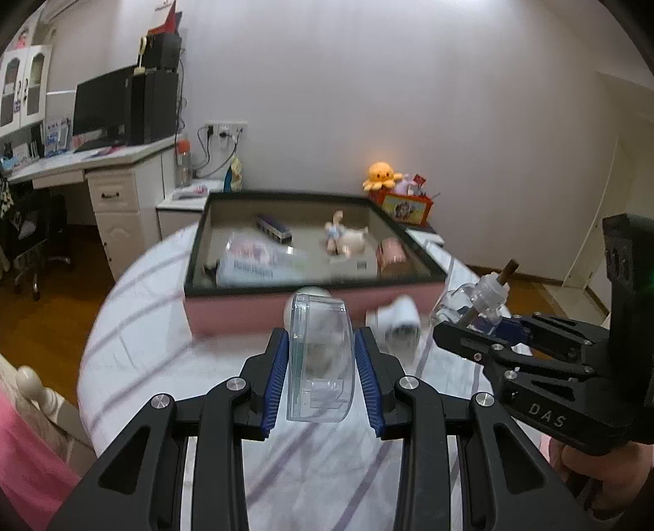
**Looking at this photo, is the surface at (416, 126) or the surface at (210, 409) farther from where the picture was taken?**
the surface at (416, 126)

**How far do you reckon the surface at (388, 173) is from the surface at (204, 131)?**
40.5 in

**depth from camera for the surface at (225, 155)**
49.6 in

